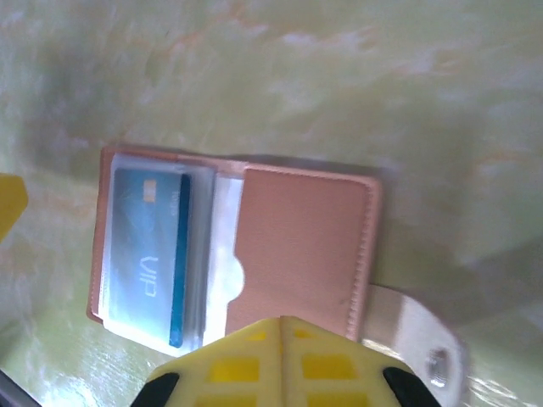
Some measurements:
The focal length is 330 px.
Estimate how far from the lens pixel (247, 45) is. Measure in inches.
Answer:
Estimated at 6 inches.
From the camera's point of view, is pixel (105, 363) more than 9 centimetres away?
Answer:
yes
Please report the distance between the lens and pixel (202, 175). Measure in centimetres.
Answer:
Approximately 17 centimetres.
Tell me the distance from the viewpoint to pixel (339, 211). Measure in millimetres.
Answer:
About 135 millimetres.
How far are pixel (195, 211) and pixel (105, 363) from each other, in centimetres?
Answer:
Straight line: 12 centimetres.
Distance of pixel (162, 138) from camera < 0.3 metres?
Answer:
yes
